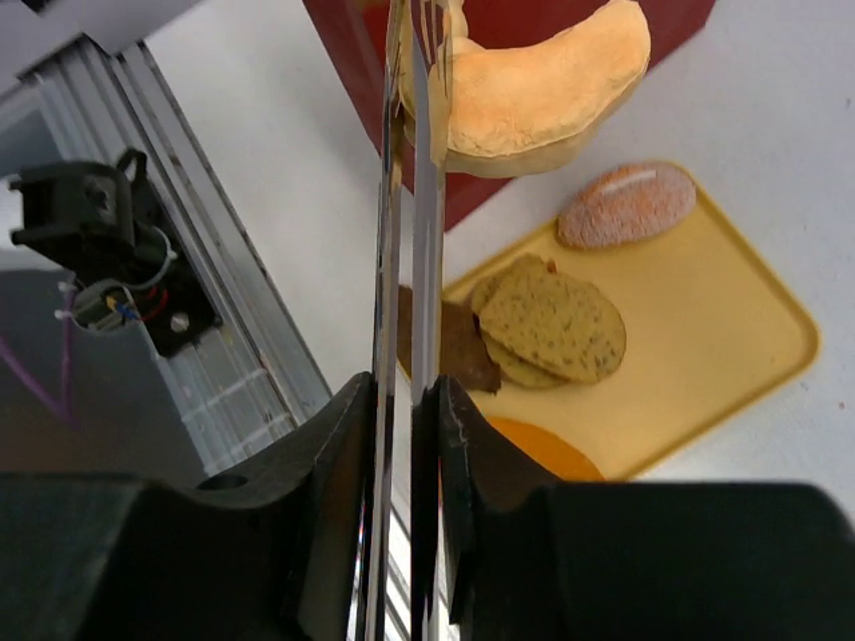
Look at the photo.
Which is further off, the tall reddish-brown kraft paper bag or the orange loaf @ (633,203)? The orange loaf is more distant.
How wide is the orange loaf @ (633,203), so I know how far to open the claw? It measures about 2.4 inches.
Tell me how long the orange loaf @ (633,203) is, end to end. Probably 4.4 inches.
